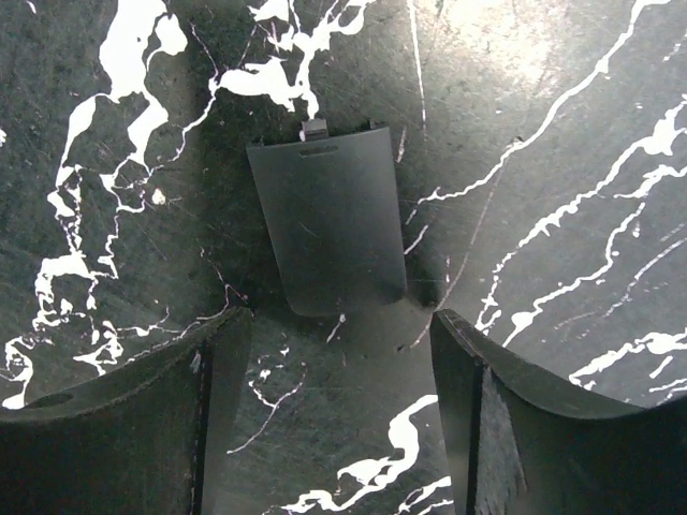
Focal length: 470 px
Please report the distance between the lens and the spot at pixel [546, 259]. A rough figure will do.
Close to 15 cm.
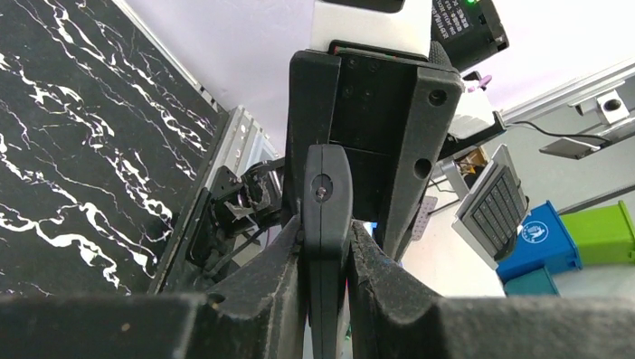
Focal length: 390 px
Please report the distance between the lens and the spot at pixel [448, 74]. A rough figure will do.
Close to 17 cm.
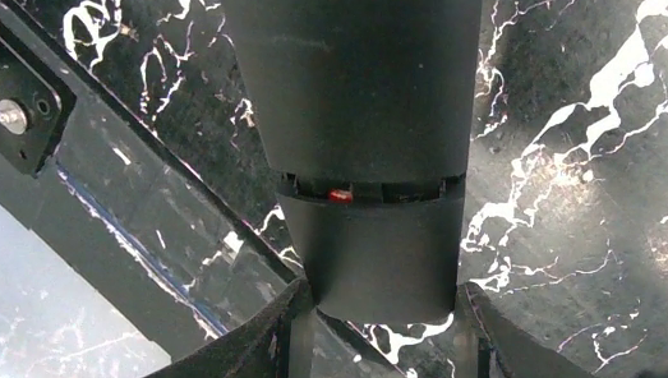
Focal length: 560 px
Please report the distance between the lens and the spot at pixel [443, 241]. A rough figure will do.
Close to 12 cm.
